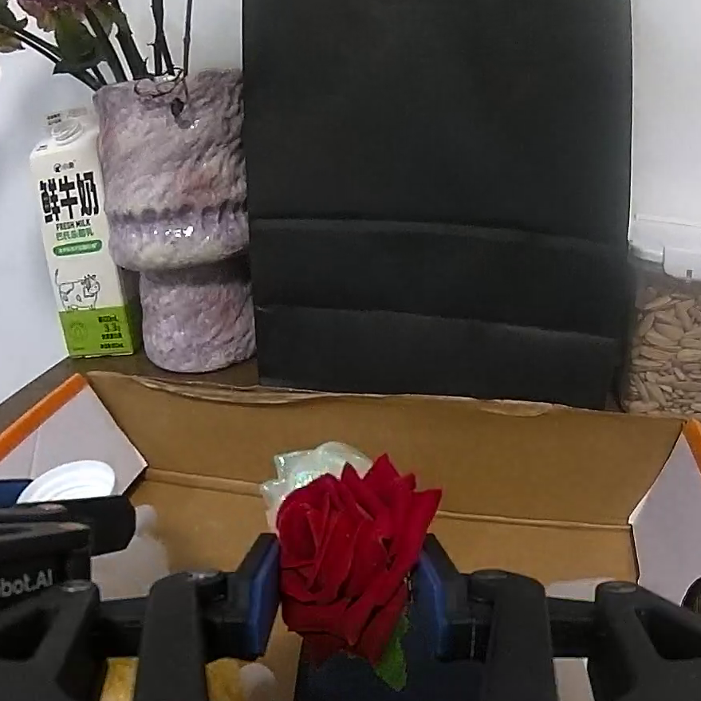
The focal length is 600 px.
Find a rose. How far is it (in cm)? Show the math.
Position in the image: (356, 558)
Endpoints: (278, 548), (410, 575)
Size in the image = sqrt((410 - 278)**2 + (575 - 548)**2) = 135 px
True size ~ 2.9 cm
Depth = focal length * true size / size in the image = 600 * 2.9 / 135 = 12.9 cm
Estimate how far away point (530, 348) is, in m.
0.379
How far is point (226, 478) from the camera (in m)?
0.338
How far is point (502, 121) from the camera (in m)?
0.319
